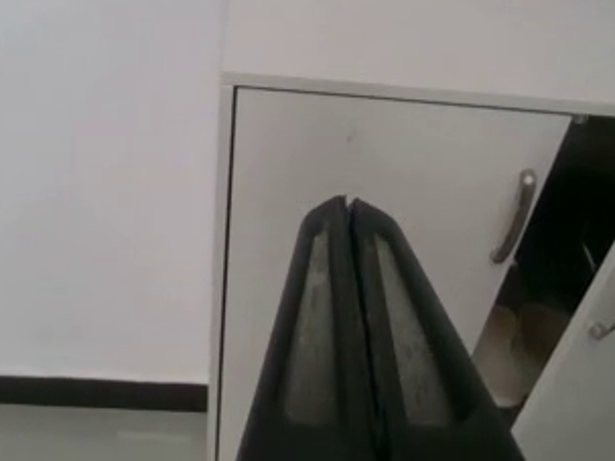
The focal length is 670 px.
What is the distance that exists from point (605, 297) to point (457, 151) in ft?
0.518

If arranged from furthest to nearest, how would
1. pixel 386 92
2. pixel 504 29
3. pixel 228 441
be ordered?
pixel 228 441
pixel 504 29
pixel 386 92

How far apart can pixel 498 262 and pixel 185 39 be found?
0.363 metres

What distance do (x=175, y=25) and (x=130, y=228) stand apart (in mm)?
256

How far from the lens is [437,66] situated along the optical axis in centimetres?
43.9

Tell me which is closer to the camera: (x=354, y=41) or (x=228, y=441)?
(x=354, y=41)

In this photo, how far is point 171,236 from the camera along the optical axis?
792mm

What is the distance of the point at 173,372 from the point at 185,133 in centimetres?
39.9

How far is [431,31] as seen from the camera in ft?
1.587

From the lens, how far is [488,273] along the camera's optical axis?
1.693ft

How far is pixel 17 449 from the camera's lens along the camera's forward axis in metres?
0.916

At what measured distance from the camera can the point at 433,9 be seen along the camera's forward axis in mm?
524

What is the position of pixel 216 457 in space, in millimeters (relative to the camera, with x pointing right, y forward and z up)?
(-92, 649, -226)

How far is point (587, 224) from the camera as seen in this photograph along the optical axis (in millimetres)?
649

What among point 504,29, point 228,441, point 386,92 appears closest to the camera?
point 386,92

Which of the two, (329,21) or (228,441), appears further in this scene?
(228,441)

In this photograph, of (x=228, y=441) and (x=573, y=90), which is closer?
(x=573, y=90)

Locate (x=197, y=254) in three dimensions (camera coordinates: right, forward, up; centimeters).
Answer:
(-13.6, 81.0, -3.0)

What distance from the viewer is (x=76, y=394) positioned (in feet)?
3.138

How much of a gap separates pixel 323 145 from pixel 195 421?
679mm

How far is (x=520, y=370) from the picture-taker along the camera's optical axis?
73.9 centimetres

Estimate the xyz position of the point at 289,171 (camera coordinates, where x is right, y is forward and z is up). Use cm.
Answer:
(-1.3, 43.6, 3.9)

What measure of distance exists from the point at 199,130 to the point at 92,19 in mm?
151
